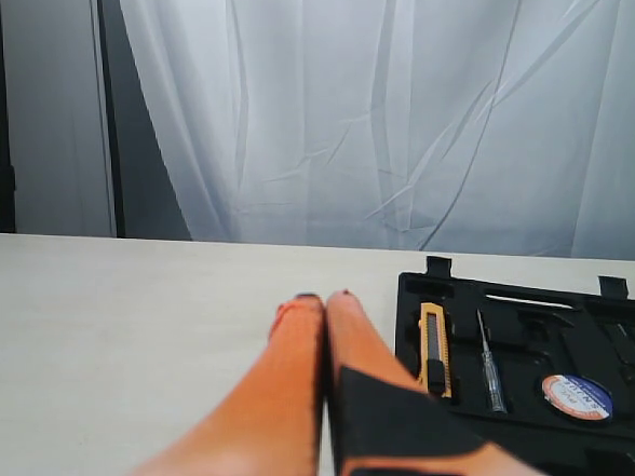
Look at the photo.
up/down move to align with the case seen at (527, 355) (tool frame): down by 8 in
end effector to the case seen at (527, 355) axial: 10 in
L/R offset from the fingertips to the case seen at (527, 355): right by 7 in
